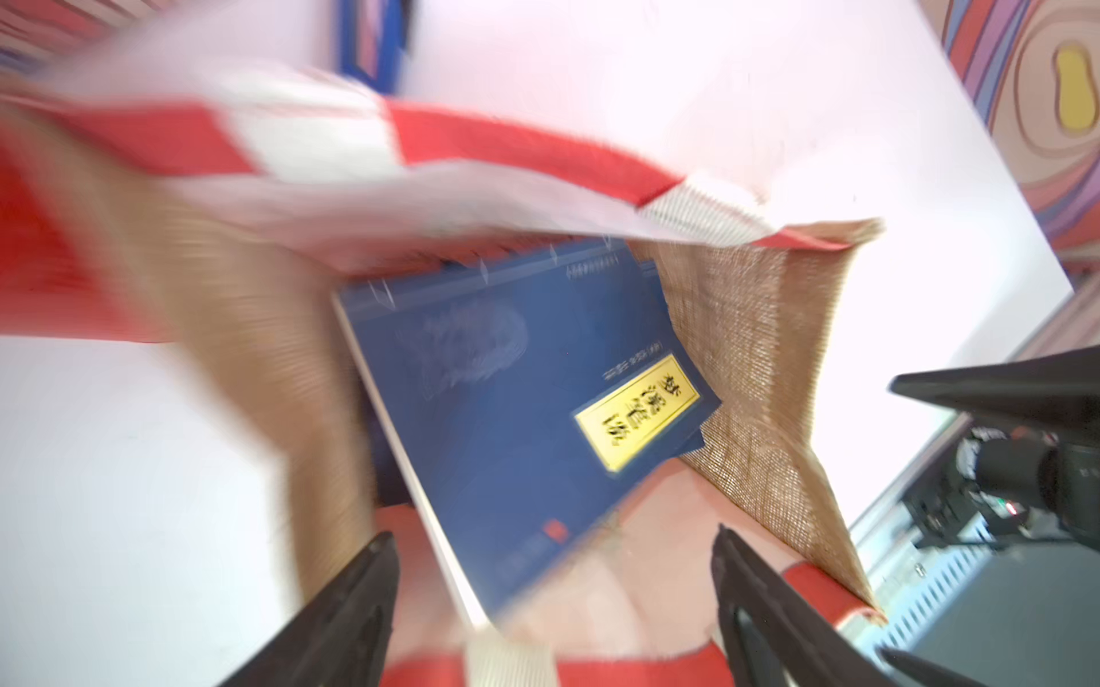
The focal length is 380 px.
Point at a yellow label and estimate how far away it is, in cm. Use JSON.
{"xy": [624, 421], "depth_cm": 20.7}
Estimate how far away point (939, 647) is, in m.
0.41
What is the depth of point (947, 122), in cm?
45.1
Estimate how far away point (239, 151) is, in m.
0.11
